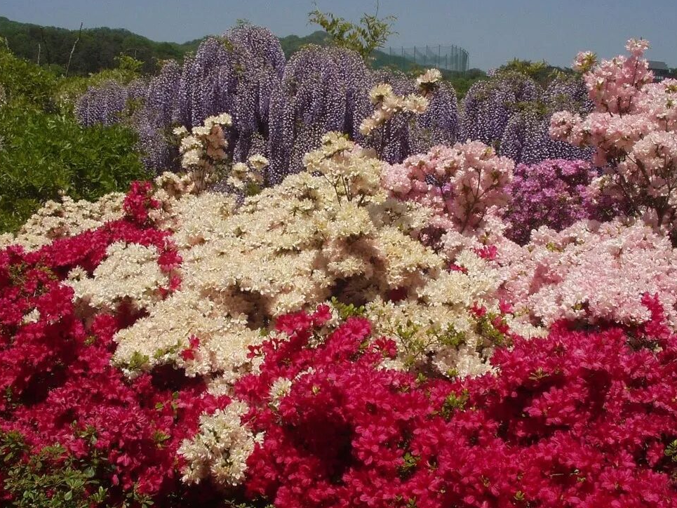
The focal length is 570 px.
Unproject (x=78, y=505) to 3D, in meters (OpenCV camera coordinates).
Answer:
(-1.02, 0.99, 2.25)

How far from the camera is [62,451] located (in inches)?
91.9

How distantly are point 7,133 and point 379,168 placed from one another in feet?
19.6

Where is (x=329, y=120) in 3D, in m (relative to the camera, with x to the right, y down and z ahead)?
(-0.11, -1.56, 6.68)

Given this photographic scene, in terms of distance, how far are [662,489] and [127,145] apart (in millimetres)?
6884

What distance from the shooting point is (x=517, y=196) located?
5.42 metres

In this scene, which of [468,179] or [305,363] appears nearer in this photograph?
[305,363]

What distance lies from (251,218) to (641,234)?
257cm

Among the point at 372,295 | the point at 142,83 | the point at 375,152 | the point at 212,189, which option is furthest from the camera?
the point at 142,83

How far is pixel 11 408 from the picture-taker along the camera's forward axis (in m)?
2.92

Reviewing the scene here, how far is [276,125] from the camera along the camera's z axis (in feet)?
22.5

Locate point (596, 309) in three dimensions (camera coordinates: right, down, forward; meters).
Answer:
(1.25, 0.27, 2.77)

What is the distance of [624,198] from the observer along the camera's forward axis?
4.40m

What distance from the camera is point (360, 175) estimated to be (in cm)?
351

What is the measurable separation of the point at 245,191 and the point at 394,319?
3689 mm

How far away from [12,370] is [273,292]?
139cm

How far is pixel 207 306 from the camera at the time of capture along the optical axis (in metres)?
3.25

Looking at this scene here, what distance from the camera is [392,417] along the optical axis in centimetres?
230

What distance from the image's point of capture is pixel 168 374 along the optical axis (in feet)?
10.5

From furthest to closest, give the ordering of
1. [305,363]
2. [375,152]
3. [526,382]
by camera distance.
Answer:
[375,152]
[305,363]
[526,382]

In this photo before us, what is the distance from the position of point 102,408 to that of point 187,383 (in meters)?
0.61

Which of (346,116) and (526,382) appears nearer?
(526,382)

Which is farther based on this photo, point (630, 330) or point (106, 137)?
point (106, 137)
